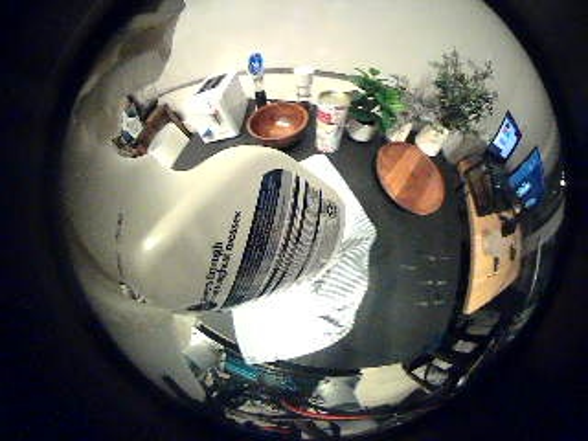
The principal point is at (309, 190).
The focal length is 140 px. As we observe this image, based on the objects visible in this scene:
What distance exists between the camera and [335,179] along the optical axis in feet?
1.29

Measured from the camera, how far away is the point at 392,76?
30.5 centimetres

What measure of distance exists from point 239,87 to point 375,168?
0.65 m

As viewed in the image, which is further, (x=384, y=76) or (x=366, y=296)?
(x=384, y=76)

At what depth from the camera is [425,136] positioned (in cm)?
39.2

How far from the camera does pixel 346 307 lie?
0.21 m

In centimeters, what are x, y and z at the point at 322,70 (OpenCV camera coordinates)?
(3.5, -47.4, 45.9)

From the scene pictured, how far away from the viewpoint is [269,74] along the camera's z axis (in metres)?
0.50

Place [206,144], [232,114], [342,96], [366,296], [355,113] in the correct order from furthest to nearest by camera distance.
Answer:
[206,144] → [232,114] → [355,113] → [342,96] → [366,296]

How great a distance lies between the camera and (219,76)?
389 millimetres

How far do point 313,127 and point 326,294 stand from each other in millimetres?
519

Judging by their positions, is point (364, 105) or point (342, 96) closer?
point (342, 96)

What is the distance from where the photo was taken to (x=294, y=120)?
45.5 centimetres

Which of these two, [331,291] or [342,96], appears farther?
[342,96]

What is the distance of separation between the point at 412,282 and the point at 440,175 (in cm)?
36.1

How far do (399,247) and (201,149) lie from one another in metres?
0.78

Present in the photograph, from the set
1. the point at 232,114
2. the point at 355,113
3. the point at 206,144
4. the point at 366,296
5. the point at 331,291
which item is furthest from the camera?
the point at 206,144

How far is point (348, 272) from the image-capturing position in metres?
0.23

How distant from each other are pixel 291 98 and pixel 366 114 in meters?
0.42

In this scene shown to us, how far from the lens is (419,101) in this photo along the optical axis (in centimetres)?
30.6

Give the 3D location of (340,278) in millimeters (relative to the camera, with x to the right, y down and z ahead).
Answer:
(49, 170, 222)

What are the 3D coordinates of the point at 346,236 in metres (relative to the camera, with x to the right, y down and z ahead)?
(0.077, 0.119, 0.313)

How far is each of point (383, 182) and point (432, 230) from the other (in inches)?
9.08
